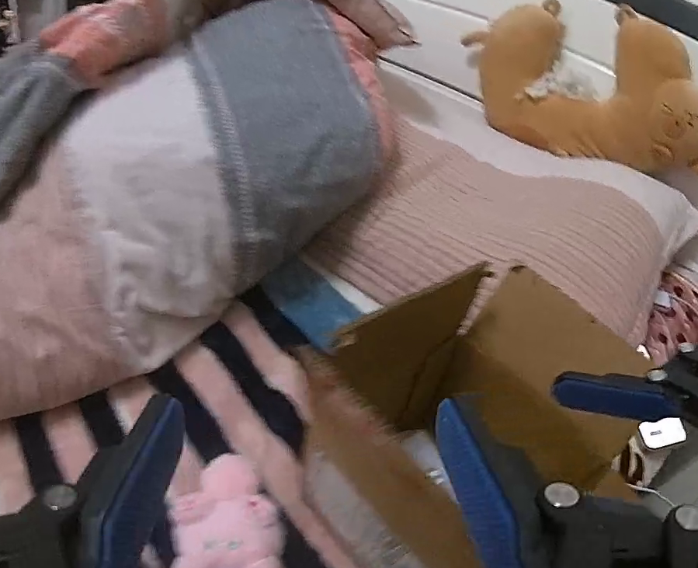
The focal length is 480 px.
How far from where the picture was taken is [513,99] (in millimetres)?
715

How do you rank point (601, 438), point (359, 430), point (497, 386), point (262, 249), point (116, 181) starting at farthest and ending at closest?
point (262, 249)
point (116, 181)
point (497, 386)
point (601, 438)
point (359, 430)

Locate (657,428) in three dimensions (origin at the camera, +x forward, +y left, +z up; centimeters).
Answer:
(42.2, -33.7, -15.6)

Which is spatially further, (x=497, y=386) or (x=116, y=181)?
(x=116, y=181)

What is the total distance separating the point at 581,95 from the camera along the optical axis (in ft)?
2.11

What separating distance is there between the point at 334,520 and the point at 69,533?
26.9 centimetres

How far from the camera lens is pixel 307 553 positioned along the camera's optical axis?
308 mm

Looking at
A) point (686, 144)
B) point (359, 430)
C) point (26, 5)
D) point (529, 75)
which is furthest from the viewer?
point (26, 5)

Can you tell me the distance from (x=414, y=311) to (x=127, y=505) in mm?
220

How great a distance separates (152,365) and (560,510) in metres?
0.40

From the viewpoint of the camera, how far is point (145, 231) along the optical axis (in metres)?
0.39

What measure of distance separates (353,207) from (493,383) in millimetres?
291

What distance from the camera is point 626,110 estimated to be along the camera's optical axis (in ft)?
1.91

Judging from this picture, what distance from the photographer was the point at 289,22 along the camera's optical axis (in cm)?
54.9

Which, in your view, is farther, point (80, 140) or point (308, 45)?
point (308, 45)

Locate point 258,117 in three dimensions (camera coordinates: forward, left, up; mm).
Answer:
(447, 88, 165)

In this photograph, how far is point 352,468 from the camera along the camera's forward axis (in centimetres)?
24.9

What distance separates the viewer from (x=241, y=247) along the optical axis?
0.43m

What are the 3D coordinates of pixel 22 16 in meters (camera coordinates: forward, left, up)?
(1.866, 1.773, 1.490)

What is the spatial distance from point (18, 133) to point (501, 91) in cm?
70.8

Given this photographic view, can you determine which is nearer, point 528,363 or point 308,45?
point 528,363

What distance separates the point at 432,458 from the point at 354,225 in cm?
28.8

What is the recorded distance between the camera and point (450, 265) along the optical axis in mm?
494
